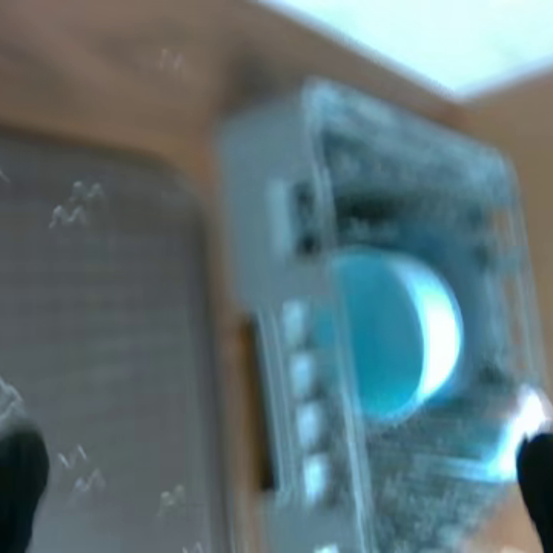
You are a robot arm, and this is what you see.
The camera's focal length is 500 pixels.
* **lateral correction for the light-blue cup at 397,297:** right
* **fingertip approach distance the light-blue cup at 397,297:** 32.9 cm
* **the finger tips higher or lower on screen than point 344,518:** higher
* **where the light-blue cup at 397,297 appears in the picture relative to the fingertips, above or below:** above
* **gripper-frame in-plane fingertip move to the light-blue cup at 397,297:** 10.0 cm right; 14.4 cm down
